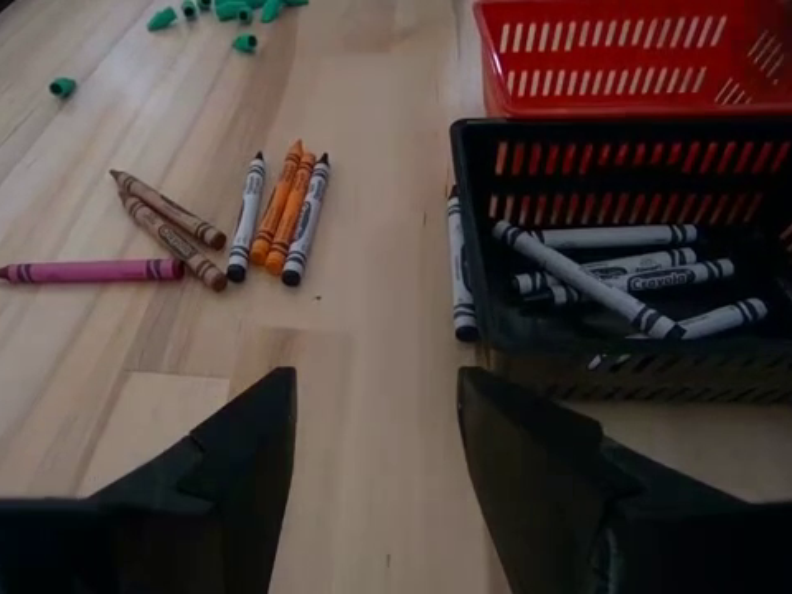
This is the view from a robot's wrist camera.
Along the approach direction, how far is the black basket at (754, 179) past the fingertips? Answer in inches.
5.1 inches

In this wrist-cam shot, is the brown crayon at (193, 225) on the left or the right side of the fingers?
Left

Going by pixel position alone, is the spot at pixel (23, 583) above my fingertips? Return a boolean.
False

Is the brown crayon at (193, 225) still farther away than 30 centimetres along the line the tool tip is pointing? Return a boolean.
False

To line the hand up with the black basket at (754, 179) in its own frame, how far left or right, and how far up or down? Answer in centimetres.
16.3 centimetres right, 2.8 centimetres up

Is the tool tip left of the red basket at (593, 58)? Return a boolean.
True

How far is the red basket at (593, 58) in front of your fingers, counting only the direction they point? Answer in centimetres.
22.6 centimetres

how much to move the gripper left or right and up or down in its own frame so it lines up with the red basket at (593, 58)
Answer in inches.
5.1 inches right, 3.2 inches up

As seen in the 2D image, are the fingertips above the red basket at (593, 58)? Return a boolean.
False

